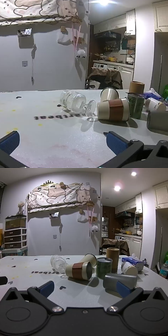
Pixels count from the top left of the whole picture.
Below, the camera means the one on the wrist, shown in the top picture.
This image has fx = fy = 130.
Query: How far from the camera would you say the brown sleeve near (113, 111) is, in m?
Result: Close to 0.404 m.
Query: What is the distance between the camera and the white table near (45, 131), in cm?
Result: 32.6 cm.
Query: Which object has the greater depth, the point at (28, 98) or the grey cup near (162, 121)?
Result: The point at (28, 98) is more distant.
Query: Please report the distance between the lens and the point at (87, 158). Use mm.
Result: Approximately 245 mm.
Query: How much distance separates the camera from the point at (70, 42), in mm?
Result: Around 1326 mm.
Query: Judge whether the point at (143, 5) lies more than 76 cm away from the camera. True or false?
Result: True.
